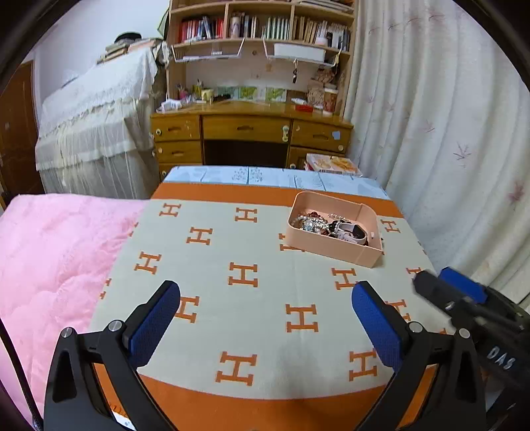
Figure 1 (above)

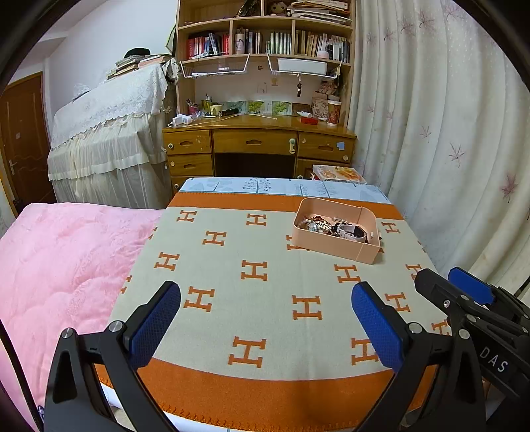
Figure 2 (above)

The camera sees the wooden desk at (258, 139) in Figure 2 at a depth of 1.09 metres.
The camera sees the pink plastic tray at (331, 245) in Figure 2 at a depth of 0.38 metres.
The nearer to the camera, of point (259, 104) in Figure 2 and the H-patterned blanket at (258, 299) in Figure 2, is the H-patterned blanket at (258, 299) in Figure 2.
